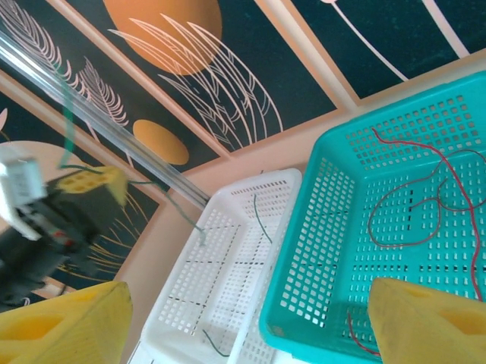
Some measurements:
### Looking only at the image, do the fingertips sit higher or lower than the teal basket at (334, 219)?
The fingertips are lower in the image.

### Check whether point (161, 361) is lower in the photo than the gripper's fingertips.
Yes.

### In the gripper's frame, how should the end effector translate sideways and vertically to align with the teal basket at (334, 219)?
Shift 140 millimetres to the right and 185 millimetres down.

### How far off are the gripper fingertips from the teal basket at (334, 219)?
Looks like 401 millimetres.

